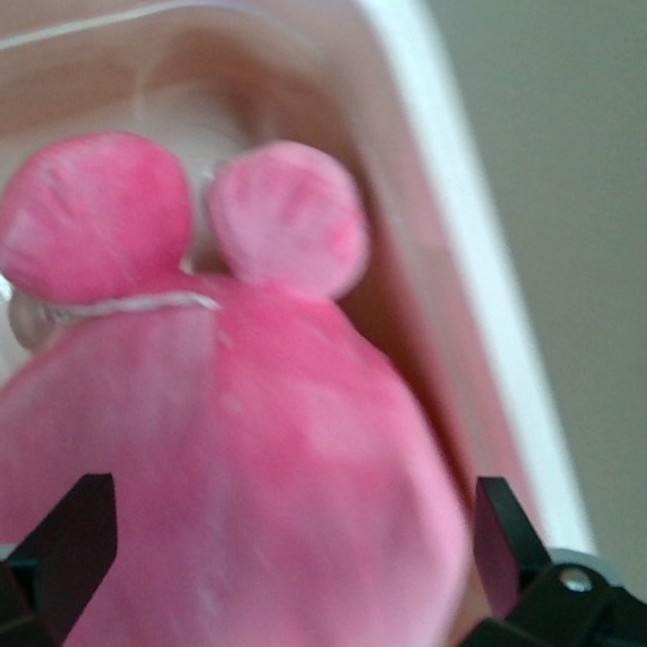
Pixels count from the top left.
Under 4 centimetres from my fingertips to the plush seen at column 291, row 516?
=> Yep.
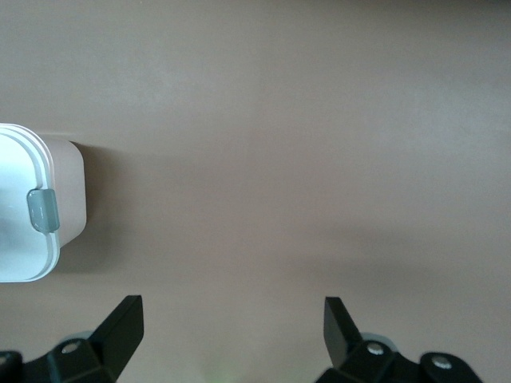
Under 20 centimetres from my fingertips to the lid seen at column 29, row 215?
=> Nope.
